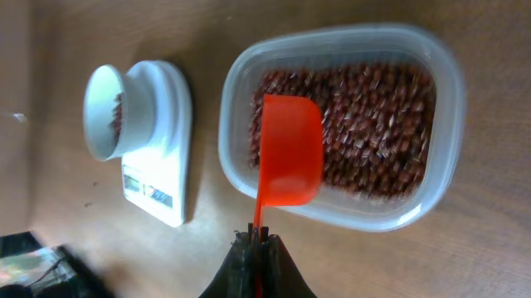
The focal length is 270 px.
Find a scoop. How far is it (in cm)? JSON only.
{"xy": [290, 173], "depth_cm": 10.6}
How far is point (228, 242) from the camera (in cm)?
32.8
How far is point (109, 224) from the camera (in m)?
0.537
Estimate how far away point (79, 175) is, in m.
0.631
